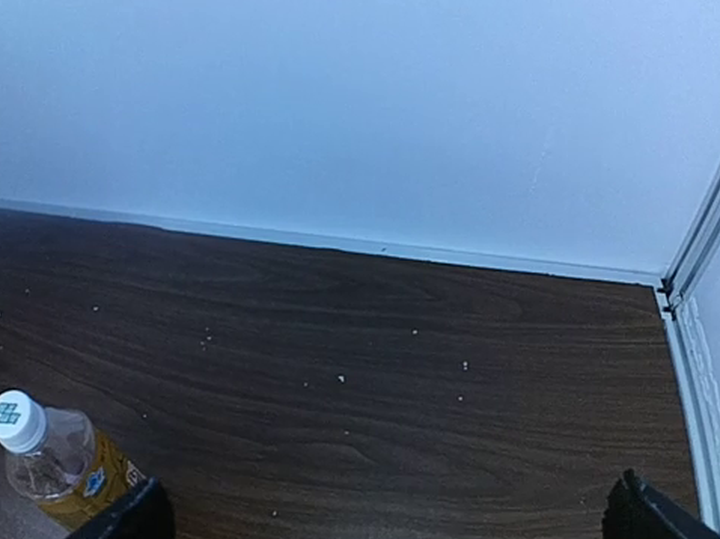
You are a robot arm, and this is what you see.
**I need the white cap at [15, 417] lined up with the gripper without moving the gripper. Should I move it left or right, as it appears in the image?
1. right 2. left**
1

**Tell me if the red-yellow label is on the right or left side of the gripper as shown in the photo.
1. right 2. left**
2

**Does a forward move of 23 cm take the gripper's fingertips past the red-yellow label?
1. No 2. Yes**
2

